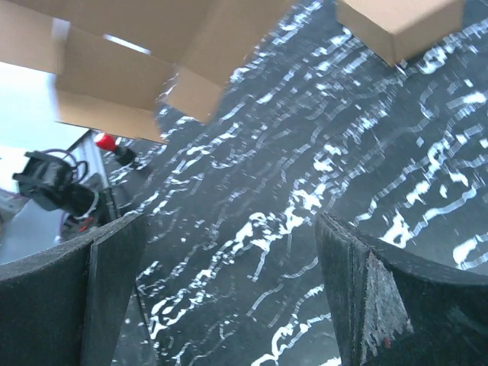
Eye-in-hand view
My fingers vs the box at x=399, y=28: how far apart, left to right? 0.214m right
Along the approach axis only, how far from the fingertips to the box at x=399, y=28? 0.315m
